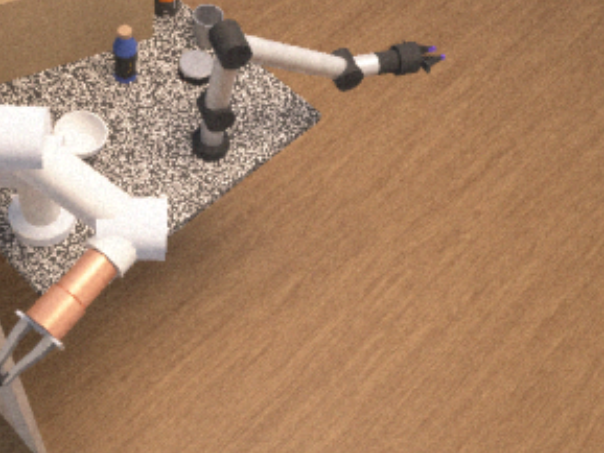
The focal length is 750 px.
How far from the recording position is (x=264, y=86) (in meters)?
1.74

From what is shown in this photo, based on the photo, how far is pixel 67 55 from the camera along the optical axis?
164.3 cm

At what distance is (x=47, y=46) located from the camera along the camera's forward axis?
5.207 feet

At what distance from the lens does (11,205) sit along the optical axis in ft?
4.61

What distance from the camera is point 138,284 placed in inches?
85.99

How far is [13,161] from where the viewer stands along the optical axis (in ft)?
3.41

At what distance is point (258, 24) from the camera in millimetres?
2847

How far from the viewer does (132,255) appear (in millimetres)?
1132
